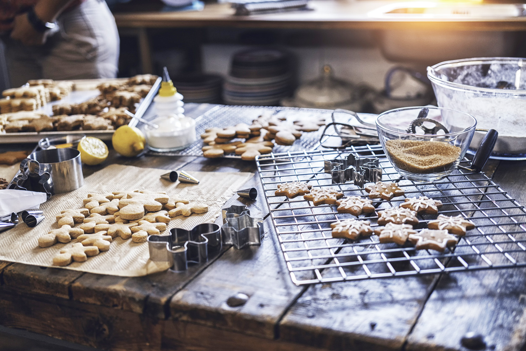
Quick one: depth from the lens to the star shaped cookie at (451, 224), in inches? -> 36.0 in
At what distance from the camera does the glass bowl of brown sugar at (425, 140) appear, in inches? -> 42.5 in
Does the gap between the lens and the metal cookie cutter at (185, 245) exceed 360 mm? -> yep
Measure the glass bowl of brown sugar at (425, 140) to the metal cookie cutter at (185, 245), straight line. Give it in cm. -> 41.5 cm
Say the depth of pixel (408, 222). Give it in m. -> 0.940 m
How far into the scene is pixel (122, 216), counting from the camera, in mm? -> 1019 mm
